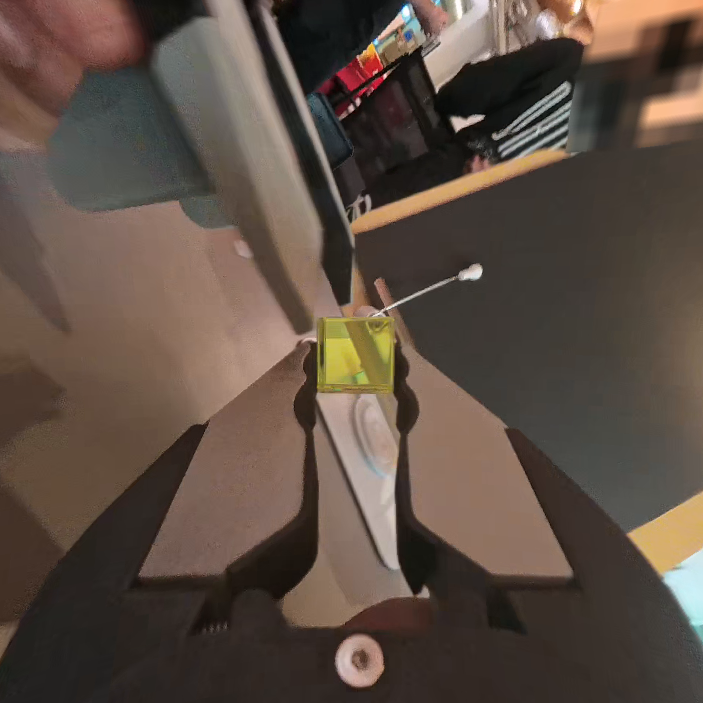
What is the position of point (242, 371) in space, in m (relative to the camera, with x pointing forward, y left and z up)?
(0.275, 0.074, -0.015)

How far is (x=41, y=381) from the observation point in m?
0.159

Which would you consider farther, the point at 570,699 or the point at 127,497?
the point at 127,497

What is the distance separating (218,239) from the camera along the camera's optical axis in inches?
12.60

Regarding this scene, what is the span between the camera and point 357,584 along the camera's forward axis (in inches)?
11.30

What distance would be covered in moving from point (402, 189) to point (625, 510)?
126.1 cm

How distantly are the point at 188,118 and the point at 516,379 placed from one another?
26.9 centimetres

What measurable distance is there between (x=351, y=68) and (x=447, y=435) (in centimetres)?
273.6

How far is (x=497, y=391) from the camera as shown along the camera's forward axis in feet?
0.958

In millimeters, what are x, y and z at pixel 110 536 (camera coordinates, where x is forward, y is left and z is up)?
(67, 41, -32)

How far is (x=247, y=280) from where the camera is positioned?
13.10 inches

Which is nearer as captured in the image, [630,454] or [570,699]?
[570,699]

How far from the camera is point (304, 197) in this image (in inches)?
3.92

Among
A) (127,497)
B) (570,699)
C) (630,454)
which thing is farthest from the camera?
(630,454)

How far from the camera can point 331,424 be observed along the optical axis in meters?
0.347

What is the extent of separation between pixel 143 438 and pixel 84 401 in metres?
0.030

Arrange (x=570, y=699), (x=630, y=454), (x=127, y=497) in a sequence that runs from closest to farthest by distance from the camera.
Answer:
(x=570, y=699) → (x=127, y=497) → (x=630, y=454)

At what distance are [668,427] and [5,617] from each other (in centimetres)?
41.1

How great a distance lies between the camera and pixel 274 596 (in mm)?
70

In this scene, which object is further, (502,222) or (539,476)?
(502,222)

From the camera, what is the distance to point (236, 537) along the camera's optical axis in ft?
0.218

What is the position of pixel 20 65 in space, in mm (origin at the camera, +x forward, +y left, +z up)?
(115, 87, 75)

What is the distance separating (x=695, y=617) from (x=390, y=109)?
6.634m
